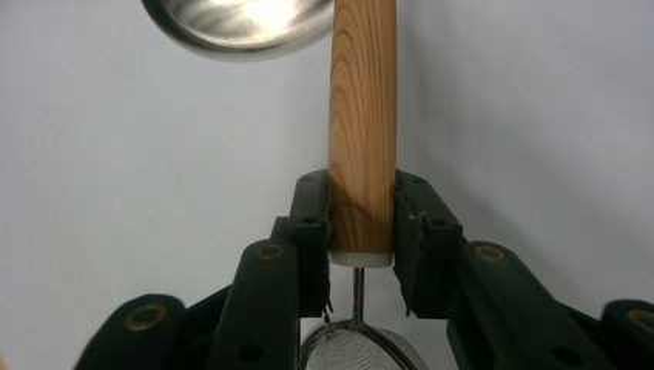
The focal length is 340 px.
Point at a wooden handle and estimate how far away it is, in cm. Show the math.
Location: (364, 47)
Endpoints: (329, 133), (395, 133)
Apparent span = 395 - 329 = 66 px
True span ≈ 2.1 cm
Depth = focal length · true span / apparent span = 340 · 2.1 / 66 = 10.8 cm
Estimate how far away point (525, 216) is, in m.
0.134
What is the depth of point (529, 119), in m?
0.138
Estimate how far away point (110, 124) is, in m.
0.180
